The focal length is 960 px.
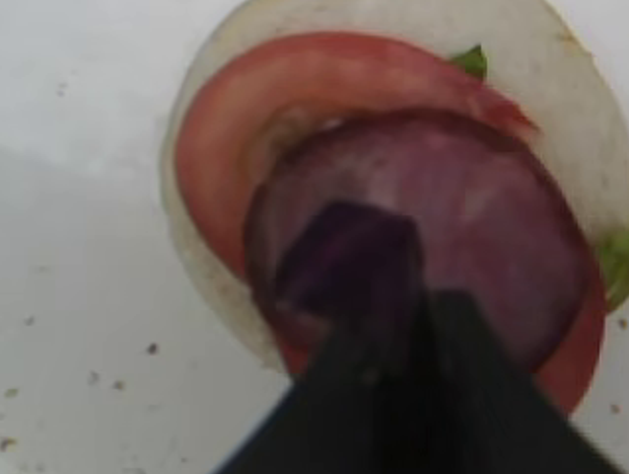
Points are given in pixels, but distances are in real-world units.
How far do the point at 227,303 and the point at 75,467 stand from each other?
0.057m

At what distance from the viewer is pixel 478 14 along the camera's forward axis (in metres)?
0.181

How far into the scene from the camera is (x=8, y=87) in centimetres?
20.4

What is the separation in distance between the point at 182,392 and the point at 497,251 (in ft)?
0.285

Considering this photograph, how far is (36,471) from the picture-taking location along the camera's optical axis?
0.227 metres

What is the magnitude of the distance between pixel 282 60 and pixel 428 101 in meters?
0.028

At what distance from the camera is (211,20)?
0.651 ft

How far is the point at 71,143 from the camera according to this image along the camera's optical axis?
0.207 meters

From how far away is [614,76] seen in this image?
7.79 inches

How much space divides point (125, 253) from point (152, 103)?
33 millimetres

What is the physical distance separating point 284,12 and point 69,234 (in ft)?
0.224

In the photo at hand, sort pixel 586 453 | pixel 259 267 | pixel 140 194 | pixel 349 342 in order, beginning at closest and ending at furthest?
pixel 586 453, pixel 349 342, pixel 259 267, pixel 140 194

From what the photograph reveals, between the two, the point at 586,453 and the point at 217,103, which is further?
the point at 217,103

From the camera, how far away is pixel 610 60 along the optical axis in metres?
0.197

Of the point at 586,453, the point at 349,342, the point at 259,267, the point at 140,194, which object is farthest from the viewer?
the point at 140,194

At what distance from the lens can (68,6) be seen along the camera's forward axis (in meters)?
0.199

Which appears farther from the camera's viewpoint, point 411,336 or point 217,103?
point 217,103

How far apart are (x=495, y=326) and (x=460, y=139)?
0.034 metres

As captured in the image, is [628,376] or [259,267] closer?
[259,267]

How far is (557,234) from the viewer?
0.544 ft

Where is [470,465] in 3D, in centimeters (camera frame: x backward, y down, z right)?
(-7.9, 1.8, 1.3)

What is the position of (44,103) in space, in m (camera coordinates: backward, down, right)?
(-0.205, -0.028, -0.056)

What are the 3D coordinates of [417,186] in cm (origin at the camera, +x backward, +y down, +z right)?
(-16.5, -0.9, 1.8)
